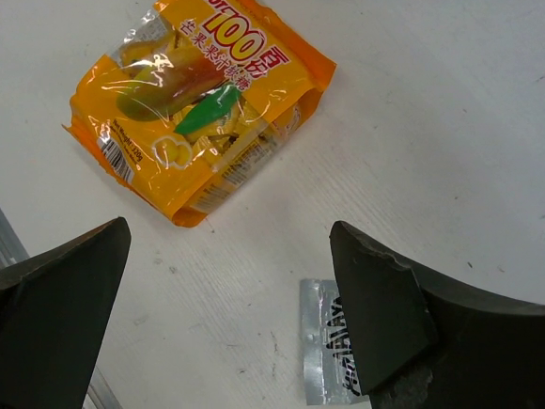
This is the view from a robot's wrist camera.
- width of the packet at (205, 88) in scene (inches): 6.7
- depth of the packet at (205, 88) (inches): 10.3
